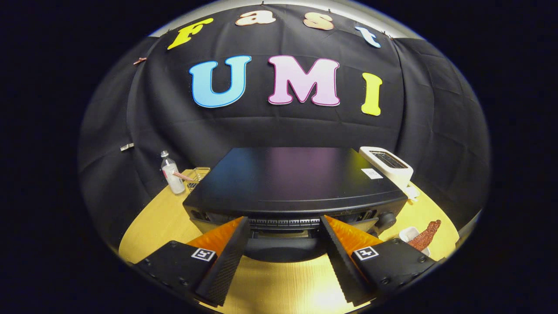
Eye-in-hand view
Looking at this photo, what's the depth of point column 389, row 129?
Around 70.1 centimeters
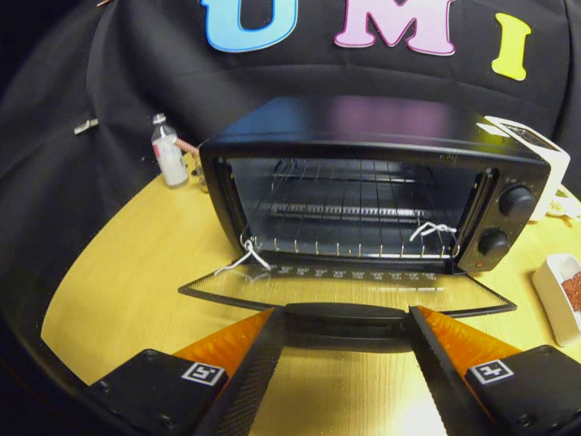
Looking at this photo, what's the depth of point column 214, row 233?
Around 39.8 centimeters
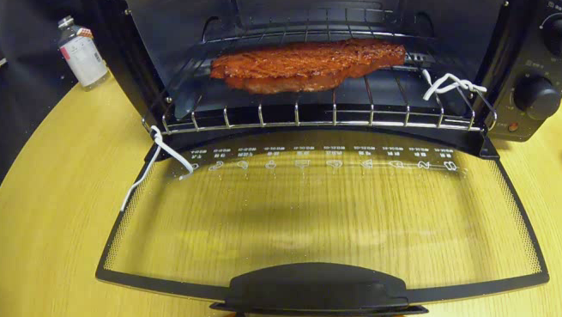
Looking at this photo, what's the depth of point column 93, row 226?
Around 20.1 centimeters
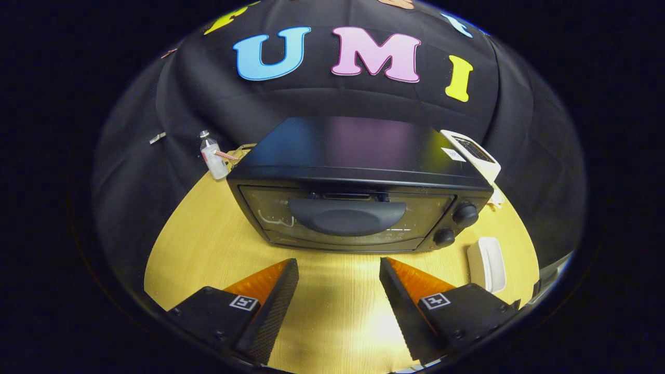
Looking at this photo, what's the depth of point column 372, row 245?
Around 23.3 centimeters
